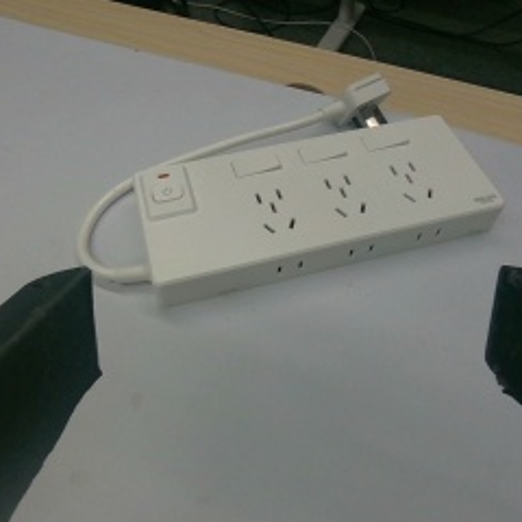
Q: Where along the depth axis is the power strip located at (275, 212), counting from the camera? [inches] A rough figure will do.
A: 11
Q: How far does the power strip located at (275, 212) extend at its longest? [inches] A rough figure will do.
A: 8
